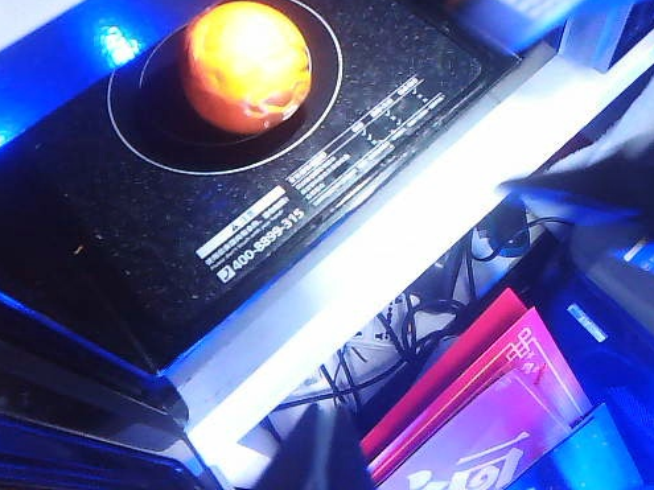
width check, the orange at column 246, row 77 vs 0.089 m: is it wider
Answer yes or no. no
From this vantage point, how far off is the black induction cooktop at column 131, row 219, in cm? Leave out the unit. 35.9
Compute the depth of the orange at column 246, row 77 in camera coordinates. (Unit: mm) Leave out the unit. 328
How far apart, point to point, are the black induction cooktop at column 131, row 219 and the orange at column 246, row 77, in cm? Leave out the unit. 11.5
